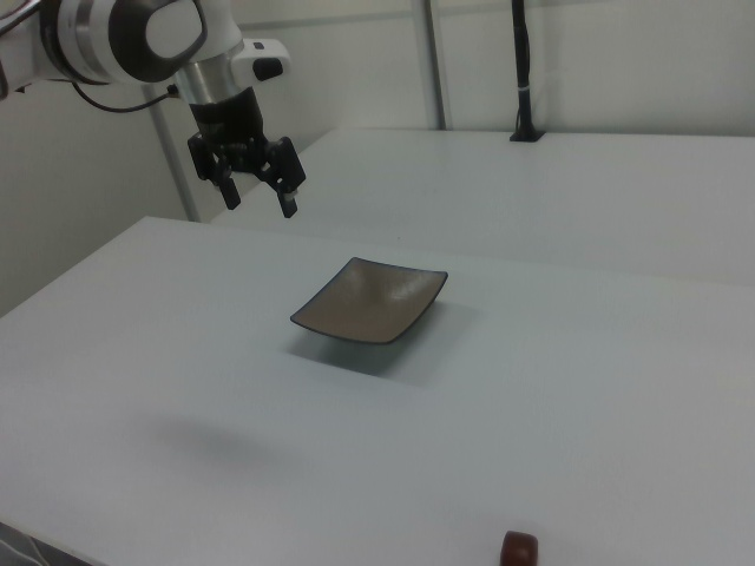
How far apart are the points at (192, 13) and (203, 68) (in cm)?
7.2
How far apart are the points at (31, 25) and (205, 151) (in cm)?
24.8
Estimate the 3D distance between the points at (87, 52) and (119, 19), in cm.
5.2
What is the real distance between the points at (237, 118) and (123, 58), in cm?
16.6
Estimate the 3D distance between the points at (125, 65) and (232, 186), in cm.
27.9
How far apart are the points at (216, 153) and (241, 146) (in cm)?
4.6
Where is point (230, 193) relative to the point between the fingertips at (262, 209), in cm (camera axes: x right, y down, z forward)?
-4.3, -2.1, 0.7
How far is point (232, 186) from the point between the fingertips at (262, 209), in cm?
5.1
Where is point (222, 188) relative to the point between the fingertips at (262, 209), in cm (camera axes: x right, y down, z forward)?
-5.0, -2.6, -0.7
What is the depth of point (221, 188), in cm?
91.7
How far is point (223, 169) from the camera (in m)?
0.881
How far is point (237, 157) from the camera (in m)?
0.851
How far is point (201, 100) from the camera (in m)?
0.785
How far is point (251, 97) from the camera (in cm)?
81.9
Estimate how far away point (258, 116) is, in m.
0.835
